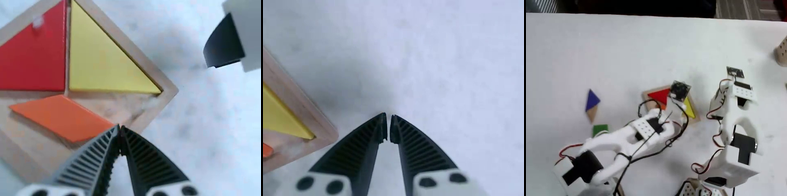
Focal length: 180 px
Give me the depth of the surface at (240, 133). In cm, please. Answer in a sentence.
By my estimate, the surface at (240, 133) is 16.0 centimeters from the camera.
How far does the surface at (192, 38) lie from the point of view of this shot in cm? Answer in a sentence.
The estimated depth of the surface at (192, 38) from the camera is 16.2 centimeters.
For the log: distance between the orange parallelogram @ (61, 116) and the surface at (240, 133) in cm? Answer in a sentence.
Between the orange parallelogram @ (61, 116) and the surface at (240, 133), the distance is 14.8 centimeters.
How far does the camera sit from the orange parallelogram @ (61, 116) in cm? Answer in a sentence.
From where the picture was taken, the orange parallelogram @ (61, 116) is about 12.8 centimeters away.
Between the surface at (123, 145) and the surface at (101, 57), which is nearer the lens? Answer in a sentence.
Depth-wise, of the surface at (101, 57) and the surface at (123, 145), the nearer is the surface at (123, 145).
